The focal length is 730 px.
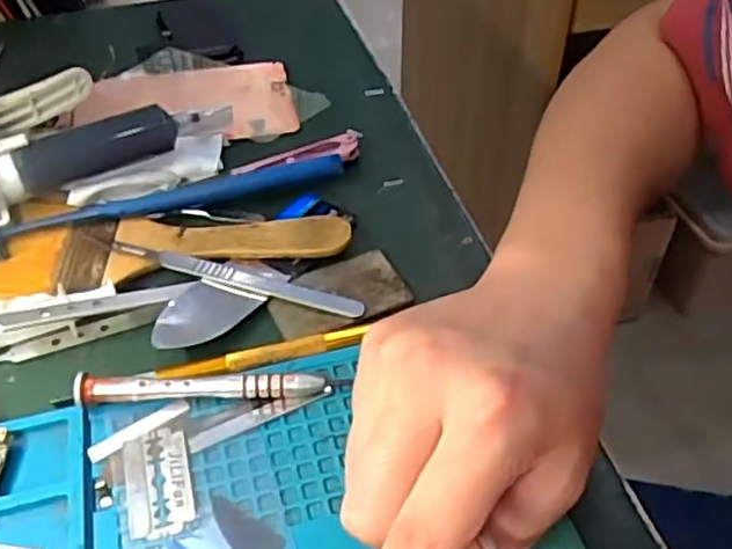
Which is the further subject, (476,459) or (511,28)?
(511,28)

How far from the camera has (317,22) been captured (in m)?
0.50

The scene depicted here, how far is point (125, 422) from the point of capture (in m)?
0.28

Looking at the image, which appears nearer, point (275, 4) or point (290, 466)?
point (290, 466)

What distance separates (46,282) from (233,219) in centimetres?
9.0

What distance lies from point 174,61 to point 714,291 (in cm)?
111.2

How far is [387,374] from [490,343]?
0.111 feet

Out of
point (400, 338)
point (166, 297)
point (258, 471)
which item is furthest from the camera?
point (166, 297)

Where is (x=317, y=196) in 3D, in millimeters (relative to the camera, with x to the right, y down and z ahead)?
(-24, -40, 369)

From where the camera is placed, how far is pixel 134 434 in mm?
273

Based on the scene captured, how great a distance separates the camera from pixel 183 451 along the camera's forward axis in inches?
10.57

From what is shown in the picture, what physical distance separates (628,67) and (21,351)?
319 mm

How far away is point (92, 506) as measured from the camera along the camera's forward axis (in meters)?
0.25

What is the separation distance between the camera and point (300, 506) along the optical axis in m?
0.25

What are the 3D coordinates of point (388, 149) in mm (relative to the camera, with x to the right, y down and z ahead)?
(12, -67, 392)

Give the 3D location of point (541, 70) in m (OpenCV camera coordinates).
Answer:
(0.222, -0.259, 0.918)

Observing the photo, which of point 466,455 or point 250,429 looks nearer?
point 466,455

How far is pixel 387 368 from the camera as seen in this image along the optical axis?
23.1 cm

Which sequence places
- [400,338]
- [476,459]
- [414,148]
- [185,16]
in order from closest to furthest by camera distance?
[476,459] < [400,338] < [414,148] < [185,16]

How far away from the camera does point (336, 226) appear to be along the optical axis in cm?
33.9

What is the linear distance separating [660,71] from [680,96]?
1.7 cm

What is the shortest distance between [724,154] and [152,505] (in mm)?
313

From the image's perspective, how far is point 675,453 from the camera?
1.13 meters
